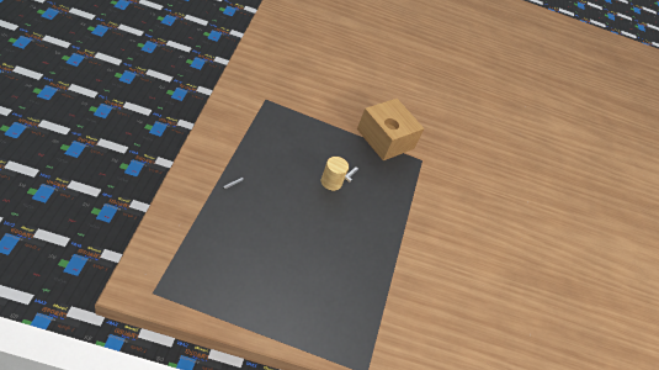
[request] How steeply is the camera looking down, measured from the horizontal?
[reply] 48°
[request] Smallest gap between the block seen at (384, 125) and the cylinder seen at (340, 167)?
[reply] 96 mm
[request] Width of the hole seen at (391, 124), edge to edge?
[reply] 27 mm
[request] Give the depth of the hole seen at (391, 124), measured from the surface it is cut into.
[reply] 14 mm
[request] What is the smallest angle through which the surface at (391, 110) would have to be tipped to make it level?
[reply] 0°
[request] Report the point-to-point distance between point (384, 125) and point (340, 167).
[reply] 129 mm
